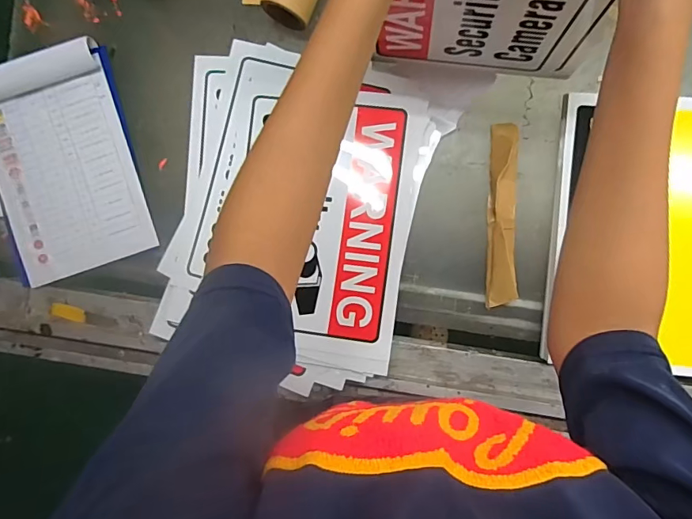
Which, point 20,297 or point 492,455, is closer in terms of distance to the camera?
point 492,455

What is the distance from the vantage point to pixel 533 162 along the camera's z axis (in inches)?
23.78

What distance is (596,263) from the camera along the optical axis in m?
0.340

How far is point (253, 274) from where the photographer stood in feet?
1.046

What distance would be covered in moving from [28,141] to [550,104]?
762 millimetres

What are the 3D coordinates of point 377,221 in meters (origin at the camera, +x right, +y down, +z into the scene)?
(0.044, -0.052, 0.604)

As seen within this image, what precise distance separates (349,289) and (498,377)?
24.3 cm

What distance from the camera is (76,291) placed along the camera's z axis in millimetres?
712

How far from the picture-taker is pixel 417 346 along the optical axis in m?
0.631

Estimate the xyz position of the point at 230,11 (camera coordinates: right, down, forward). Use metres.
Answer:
(-0.167, -0.362, 0.666)

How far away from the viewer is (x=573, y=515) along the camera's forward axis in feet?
0.732

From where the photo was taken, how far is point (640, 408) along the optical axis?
278mm

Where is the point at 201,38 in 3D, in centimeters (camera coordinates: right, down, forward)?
(-21.0, -32.3, 67.0)

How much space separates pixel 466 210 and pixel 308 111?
36.3 centimetres

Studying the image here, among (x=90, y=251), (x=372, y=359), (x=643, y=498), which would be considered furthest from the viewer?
(x=90, y=251)

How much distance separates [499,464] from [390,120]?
0.468m

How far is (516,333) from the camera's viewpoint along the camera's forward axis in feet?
1.967

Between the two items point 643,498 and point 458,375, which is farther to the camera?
point 458,375

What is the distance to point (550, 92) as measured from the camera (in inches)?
23.56

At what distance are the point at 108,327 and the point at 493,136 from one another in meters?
0.619

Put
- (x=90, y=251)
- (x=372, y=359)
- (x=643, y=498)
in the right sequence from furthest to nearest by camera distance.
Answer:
(x=90, y=251) > (x=372, y=359) > (x=643, y=498)

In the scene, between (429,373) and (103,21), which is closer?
(429,373)

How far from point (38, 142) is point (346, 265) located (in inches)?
19.95
